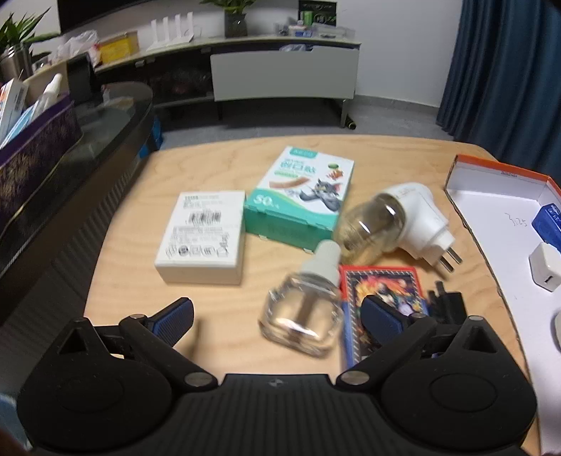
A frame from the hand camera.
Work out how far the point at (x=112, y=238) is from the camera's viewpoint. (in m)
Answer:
It's about 0.211 meters away.
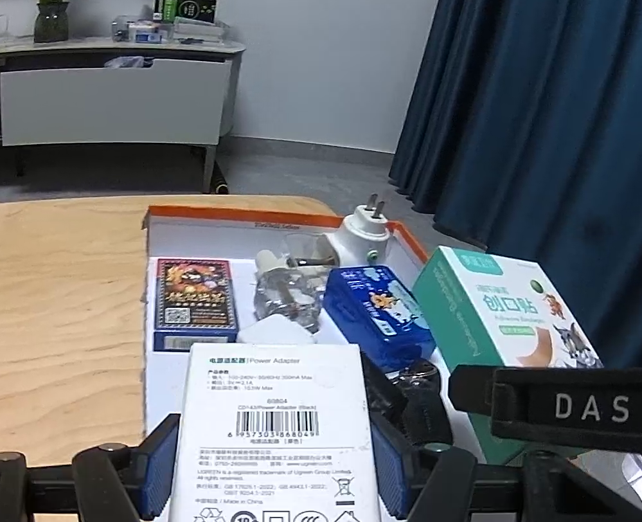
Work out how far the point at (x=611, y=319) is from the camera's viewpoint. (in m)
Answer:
It's about 1.033 meters away.
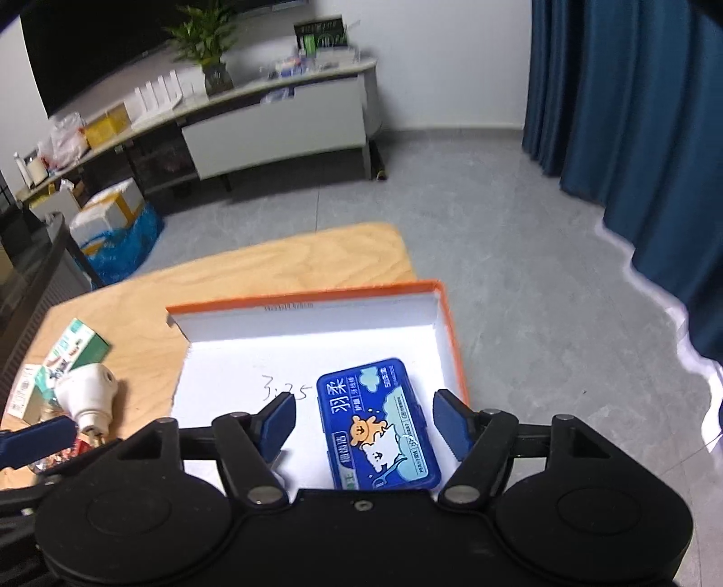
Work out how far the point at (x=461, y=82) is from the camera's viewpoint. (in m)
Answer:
It's about 1.170 meters away.
